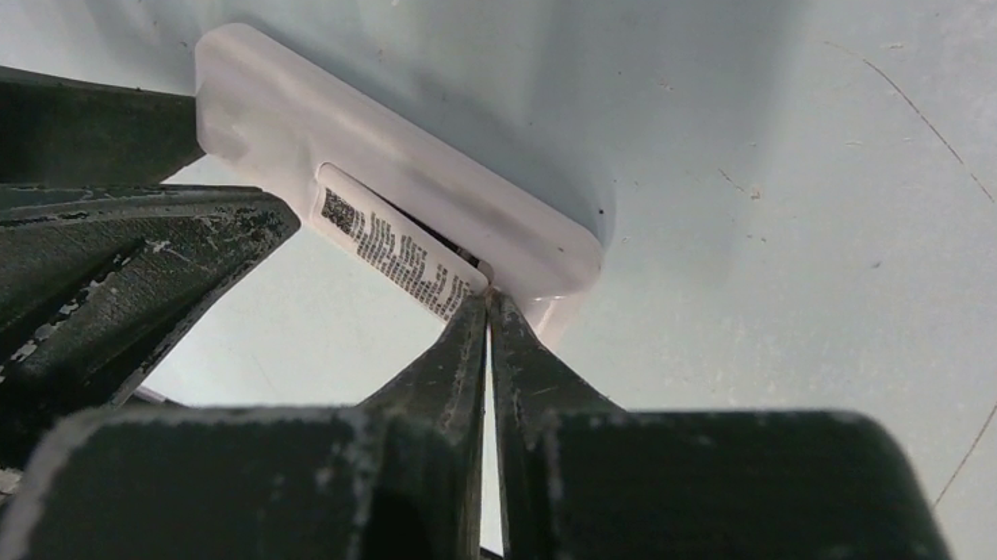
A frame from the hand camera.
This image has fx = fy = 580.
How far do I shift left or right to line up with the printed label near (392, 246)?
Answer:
Looks like 25 millimetres to the left.
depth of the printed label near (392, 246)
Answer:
Its depth is about 154 millimetres.
